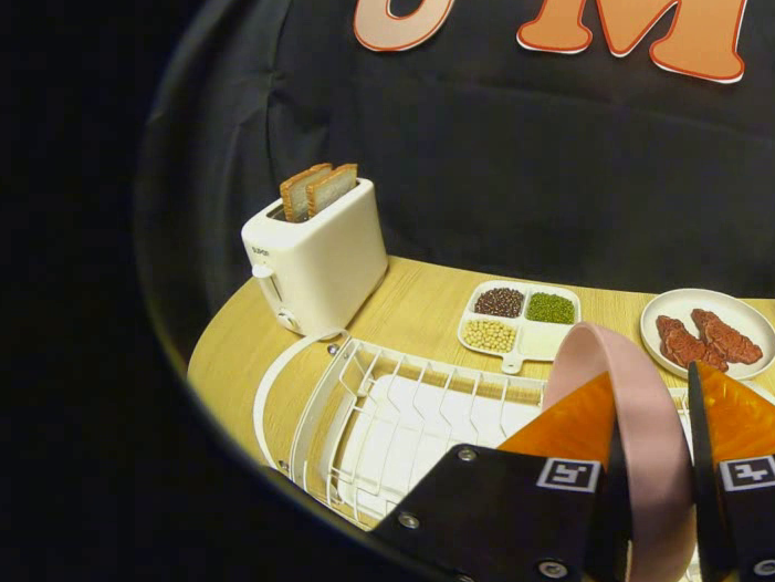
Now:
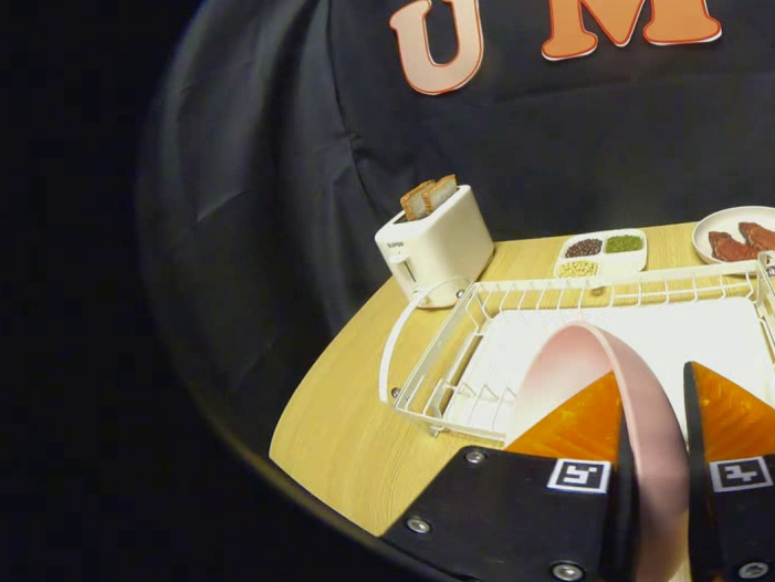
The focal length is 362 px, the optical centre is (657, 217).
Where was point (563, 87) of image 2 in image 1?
[526, 87]
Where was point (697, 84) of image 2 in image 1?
[687, 128]
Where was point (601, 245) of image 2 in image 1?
[523, 303]
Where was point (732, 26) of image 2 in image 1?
[756, 72]
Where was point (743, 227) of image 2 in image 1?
[698, 316]
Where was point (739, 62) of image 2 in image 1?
[743, 117]
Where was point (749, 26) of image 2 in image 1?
[773, 78]
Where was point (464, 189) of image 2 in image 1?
[365, 186]
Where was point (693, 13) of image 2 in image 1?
[719, 44]
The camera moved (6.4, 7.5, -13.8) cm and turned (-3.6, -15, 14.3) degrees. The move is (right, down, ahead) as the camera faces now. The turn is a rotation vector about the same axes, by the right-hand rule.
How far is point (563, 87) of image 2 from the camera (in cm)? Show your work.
Same point in image 1: (526, 87)
Lens distortion: too large to triangulate
Depth ≈ 66.0 cm
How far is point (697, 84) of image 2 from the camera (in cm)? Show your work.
Same point in image 1: (687, 128)
Lens distortion: too large to triangulate
Depth ≈ 64.4 cm
